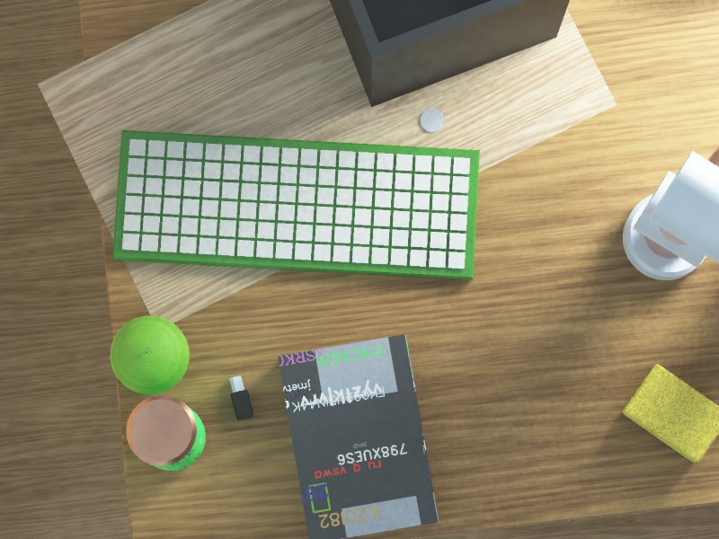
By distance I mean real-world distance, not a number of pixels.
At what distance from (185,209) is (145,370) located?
175 millimetres

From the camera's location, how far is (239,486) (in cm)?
221.3

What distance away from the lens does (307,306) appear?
7.335ft

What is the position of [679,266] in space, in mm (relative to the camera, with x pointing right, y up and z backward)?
(313, 3, -2204)

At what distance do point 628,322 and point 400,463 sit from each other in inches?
10.62

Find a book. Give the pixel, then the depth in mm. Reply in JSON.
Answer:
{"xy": [358, 438], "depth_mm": 2184}

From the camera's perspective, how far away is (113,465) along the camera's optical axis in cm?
287.6

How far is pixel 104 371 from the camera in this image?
9.489 ft

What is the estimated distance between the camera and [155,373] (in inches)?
85.11

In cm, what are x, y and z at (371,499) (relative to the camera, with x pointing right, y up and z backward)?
(1.2, -22.3, -217.7)

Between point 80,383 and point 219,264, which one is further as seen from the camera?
point 80,383

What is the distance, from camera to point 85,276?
2.91 meters

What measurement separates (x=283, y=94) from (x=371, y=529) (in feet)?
1.46

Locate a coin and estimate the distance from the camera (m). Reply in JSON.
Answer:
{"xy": [431, 120], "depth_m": 2.257}

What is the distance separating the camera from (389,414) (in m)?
2.19

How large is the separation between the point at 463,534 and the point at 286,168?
791 mm

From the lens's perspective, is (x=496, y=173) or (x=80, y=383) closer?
(x=496, y=173)

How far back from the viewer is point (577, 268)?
2.24 metres
